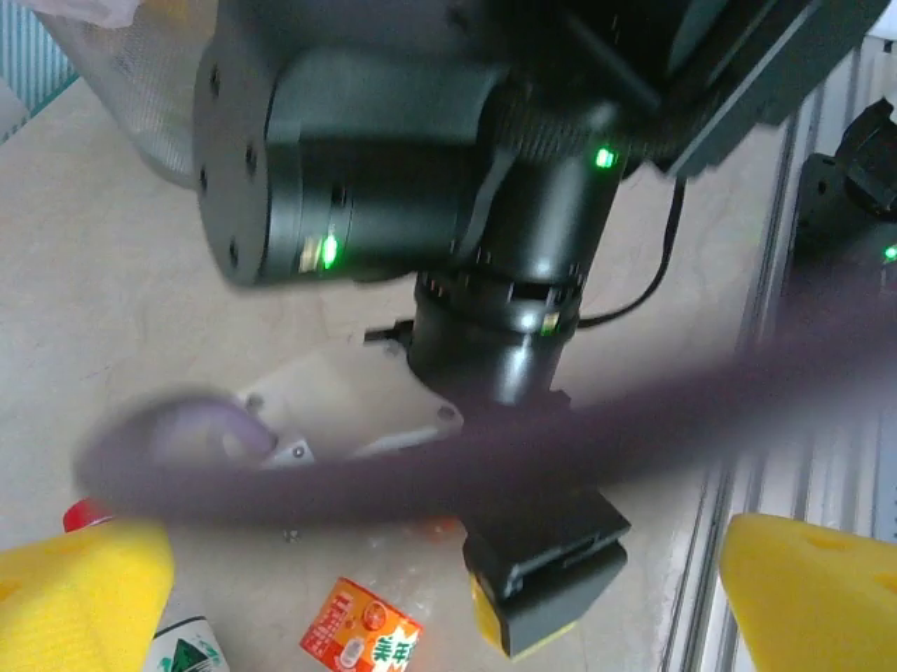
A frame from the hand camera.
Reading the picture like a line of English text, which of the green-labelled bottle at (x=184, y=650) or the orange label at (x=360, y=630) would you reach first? The green-labelled bottle
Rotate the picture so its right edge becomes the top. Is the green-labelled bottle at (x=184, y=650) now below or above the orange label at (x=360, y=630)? Below
